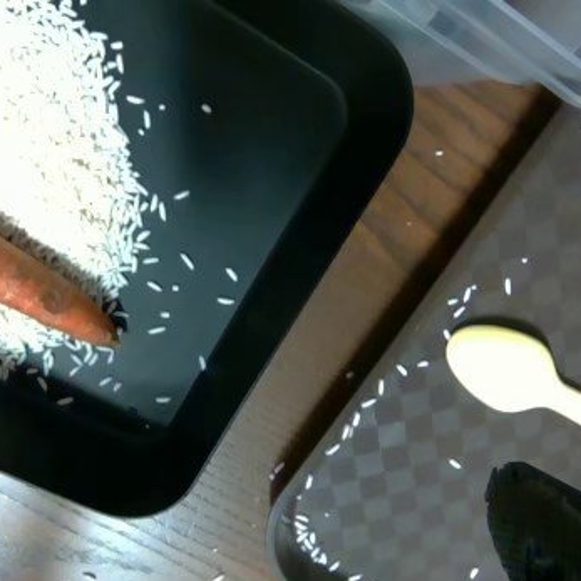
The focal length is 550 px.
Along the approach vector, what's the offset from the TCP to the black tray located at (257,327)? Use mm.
113 millimetres
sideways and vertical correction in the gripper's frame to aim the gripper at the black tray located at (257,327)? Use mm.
right: 9 millimetres, then down: 29 millimetres
